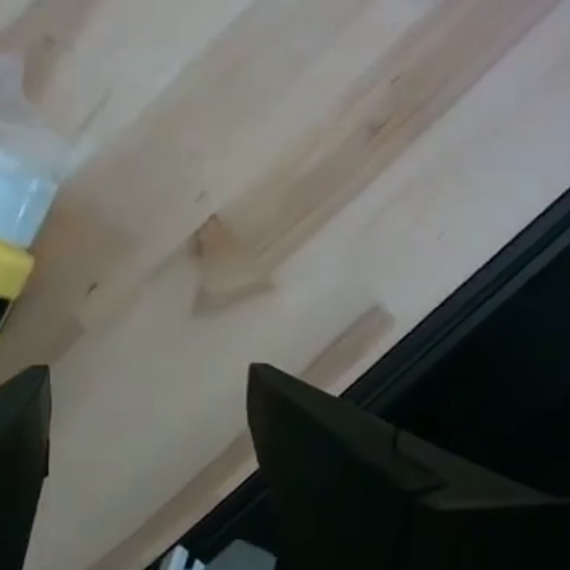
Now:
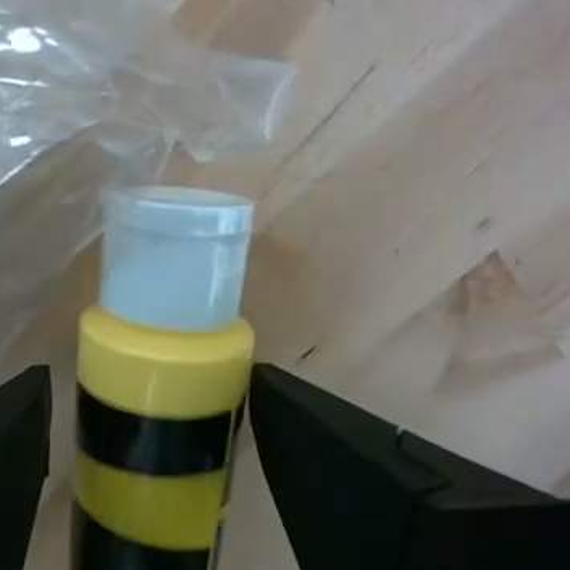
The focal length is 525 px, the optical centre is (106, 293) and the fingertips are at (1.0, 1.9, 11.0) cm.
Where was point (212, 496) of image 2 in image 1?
out of view
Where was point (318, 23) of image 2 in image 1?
[68, 63]
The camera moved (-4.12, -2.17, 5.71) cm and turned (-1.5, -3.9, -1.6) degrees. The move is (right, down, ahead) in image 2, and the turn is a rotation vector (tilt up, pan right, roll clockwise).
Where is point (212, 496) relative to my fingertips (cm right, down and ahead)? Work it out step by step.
Match in image 1: out of view, so can't triangulate
Depth by eye ≈ 9.4 cm
Right of the camera = (x − centre x) × depth ÷ focal length = (212 − 106) × 9.4 ÷ 525 = 1.9 cm
Down from the camera = (y − centre y) × depth ÷ focal length = (496 − 293) × 9.4 ÷ 525 = 3.6 cm
From the fingertips = (right, down, depth) − fingertips = (1.9, 3.6, 9.4) − (1.0, 1.9, 11.0) = (0.9, 1.7, -1.6) cm
Between the fingers? maybe
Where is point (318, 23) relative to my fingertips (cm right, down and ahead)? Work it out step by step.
Match in image 1: (68, 63)
Lens distortion: small
Without the rotation = (68, 63) rotated by (1.5, 3.9, 1.6) degrees = (110, 46)
Parallax in x = 110 − 318 = -208 px
Pixels from centre = 110 − 106 = 4 px
Depth = (focal length × move right − pixels from centre × move ahead) ÷ parallax = (525 × (-4.12) − 4 × 5.71) ÷ (-208) = (-2163 − 22.84) ÷ (-208) = -2185.84 ÷ (-208) = 10.5 cm
Right of the camera = (x − centre x) × depth ÷ focal length = (318 − 106) × 10.5 ÷ 525 = 4.2 cm
Down from the camera = (y − centre y) × depth ÷ focal length = (23 − 293) × 10.5 ÷ 525 = -5.4 cm
From the fingertips = (right, down, depth) − fingertips = (4.2, -5.4, 10.5) − (1.0, 1.9, 11.0) = (3.2, -7.3, -0.5) cm
Between the fingers? no
